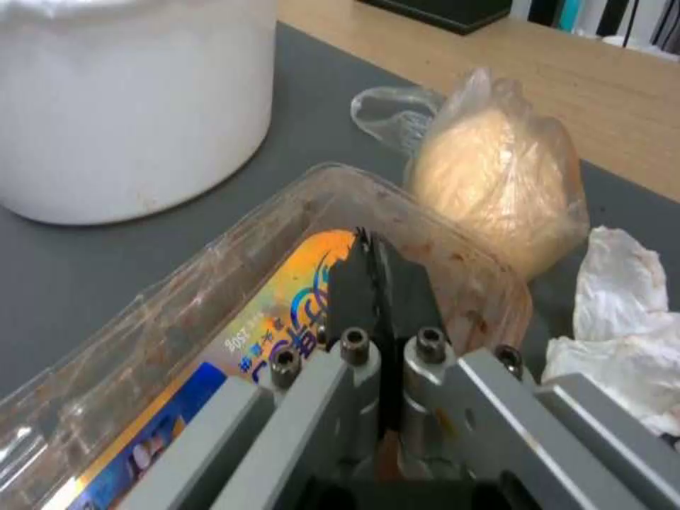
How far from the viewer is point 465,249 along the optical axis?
157 millimetres

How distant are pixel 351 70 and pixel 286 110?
0.094 metres

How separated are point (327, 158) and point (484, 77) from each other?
110mm

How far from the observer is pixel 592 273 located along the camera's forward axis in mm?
136

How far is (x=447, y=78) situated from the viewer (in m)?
0.351

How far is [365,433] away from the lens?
0.308ft

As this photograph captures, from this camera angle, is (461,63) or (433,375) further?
(461,63)

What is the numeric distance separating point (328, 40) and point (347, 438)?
404mm

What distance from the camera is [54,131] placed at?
0.531 ft

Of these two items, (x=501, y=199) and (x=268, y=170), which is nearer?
(x=501, y=199)

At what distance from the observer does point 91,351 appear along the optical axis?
15.4 cm

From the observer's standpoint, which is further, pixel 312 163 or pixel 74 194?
pixel 312 163

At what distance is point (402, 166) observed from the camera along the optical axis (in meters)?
0.244

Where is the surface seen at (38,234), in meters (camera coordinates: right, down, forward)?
(-0.179, -0.008, 0.203)

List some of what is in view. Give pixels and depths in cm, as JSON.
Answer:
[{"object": "crumpled white tissue", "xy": [623, 319], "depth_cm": 13.1}]

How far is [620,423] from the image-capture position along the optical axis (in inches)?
2.72

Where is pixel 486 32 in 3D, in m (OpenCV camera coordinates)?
(0.189, -0.213, 0.443)

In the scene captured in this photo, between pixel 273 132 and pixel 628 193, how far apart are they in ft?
0.828
